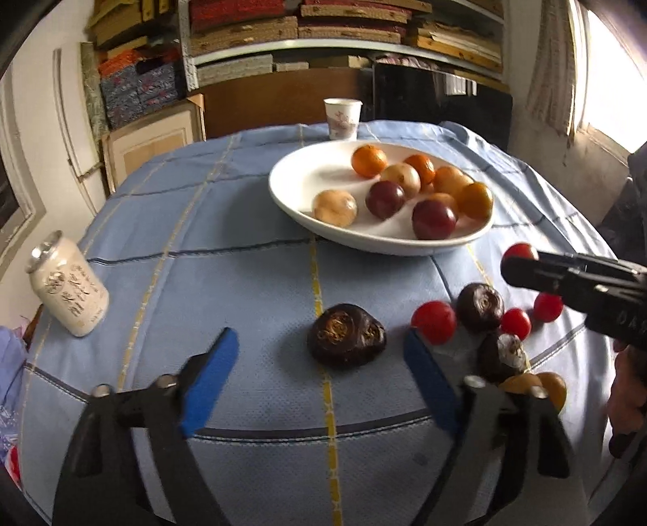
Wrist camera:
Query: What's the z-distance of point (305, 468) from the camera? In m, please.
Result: Roughly 0.104 metres from the viewpoint.
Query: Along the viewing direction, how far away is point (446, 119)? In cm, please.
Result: Close to 107.2 centimetres.
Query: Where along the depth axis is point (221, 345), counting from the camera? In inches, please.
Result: That's 3.7 inches.
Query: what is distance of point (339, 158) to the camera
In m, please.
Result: I'd say 0.340 metres.
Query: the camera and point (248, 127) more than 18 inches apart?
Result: Yes.
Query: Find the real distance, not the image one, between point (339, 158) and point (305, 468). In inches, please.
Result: Roughly 14.2 inches in a straight line.
